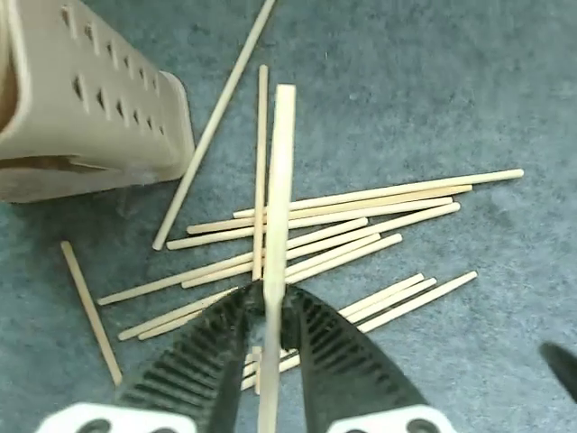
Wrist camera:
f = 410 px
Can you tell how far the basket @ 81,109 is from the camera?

Around 155 millimetres.

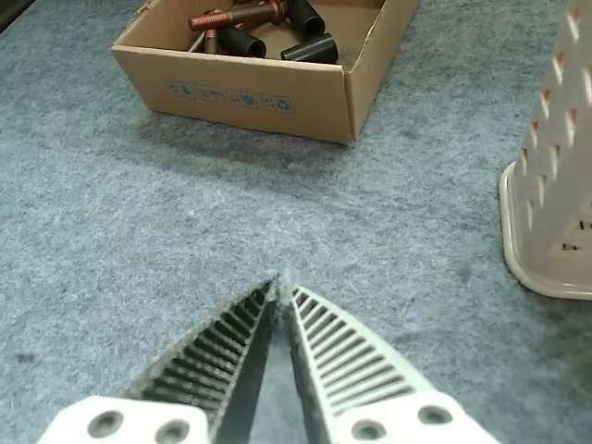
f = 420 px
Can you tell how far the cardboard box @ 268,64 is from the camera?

Around 209 millimetres.

